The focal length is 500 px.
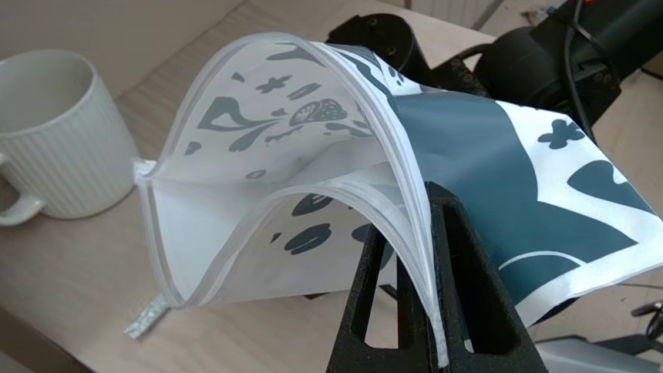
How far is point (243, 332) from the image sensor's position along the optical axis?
1.111 feet

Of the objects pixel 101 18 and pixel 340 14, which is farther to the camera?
pixel 340 14

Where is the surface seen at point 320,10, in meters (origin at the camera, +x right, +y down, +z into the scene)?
(-0.012, -0.198, 0.582)

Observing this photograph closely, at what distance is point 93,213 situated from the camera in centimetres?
40.8

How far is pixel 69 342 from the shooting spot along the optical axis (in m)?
0.346

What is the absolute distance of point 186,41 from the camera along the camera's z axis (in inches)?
21.97

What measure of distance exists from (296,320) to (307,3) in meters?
0.387

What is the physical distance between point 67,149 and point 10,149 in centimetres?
3.3

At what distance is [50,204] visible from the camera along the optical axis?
0.393 metres

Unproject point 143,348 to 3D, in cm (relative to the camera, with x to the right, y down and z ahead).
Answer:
(-12.4, 10.7, 33.8)

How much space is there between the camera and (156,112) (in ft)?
1.610

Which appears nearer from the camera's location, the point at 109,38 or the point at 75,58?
the point at 75,58

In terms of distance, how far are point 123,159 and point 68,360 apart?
15.4cm

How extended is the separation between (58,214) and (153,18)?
0.232 meters

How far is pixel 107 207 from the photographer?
41.3 cm

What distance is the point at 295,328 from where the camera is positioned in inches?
13.35

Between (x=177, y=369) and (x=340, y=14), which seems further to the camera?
(x=340, y=14)
